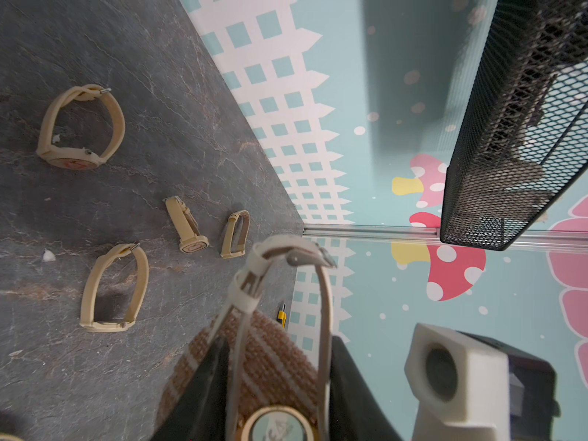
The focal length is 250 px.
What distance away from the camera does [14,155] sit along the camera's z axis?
6.24 inches

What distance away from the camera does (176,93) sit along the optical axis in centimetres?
29.4

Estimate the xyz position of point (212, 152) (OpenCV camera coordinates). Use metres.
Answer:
(-0.124, -0.096, 0.363)

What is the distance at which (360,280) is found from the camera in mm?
771

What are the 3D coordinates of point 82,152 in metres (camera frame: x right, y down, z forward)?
(-0.158, -0.048, 0.172)

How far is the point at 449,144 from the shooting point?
48.5cm

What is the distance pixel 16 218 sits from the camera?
0.161 meters

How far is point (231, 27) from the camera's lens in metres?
0.349

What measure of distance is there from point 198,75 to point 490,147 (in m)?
0.353

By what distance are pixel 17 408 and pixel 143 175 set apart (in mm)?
196

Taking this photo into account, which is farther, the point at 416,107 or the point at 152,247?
the point at 416,107

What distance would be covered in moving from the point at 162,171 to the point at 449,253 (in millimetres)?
757

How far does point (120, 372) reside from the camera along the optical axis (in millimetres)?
238

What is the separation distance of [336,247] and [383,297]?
0.200 metres

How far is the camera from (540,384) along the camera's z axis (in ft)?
0.335

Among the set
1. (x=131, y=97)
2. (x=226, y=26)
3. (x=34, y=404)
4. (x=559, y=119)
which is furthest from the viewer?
(x=226, y=26)
